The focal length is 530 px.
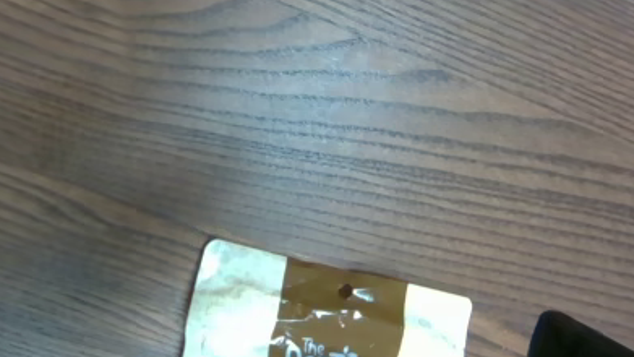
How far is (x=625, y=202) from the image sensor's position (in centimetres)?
33.2

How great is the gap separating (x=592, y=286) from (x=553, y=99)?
11.3cm

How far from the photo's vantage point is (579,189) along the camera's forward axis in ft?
1.061

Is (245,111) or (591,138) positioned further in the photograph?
(591,138)

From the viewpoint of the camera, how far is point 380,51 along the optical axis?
0.282 metres

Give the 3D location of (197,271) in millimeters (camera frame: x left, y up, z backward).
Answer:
(64, -49, -272)

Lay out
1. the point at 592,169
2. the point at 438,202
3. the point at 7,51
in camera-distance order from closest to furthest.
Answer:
the point at 7,51 < the point at 438,202 < the point at 592,169

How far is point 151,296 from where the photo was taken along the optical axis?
0.881 feet

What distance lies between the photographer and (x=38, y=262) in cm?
25.1

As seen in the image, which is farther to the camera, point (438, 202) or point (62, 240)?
point (438, 202)

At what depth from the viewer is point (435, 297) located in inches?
12.04

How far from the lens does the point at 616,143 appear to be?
1.067 feet

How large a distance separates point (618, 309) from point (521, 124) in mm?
130

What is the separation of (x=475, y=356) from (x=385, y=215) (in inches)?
4.01

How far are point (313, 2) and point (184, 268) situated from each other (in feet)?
0.502

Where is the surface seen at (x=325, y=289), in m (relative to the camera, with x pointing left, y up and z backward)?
(-0.003, -0.058, -0.283)

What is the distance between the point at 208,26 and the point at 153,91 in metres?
0.043

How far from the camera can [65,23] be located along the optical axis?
23.9 cm

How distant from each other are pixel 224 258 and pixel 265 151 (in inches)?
2.34

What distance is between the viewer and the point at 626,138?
32.6 cm

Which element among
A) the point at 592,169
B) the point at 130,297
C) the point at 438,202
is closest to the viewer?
the point at 130,297

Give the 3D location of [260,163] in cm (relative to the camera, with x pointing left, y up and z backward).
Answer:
(3.0, 0.8, -27.4)

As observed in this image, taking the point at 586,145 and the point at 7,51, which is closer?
the point at 7,51
